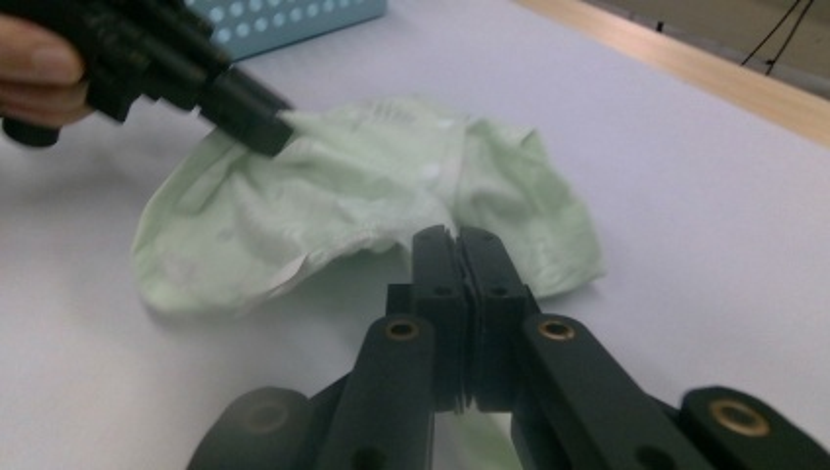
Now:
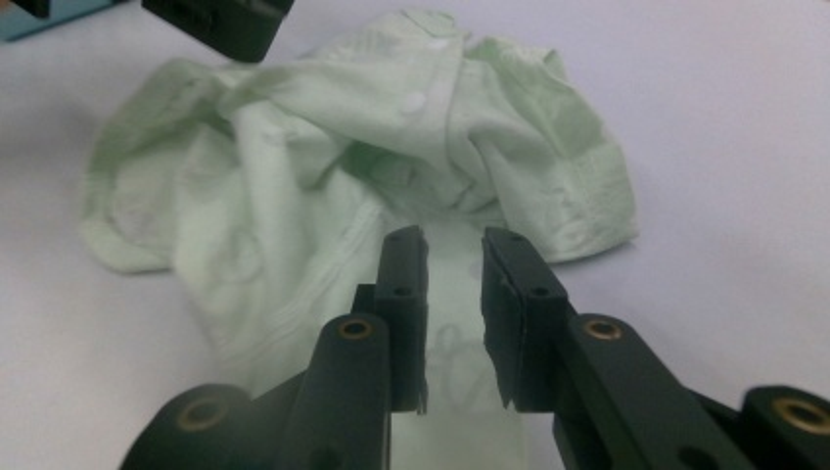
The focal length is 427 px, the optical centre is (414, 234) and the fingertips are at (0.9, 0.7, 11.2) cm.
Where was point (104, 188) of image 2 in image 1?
[157, 242]
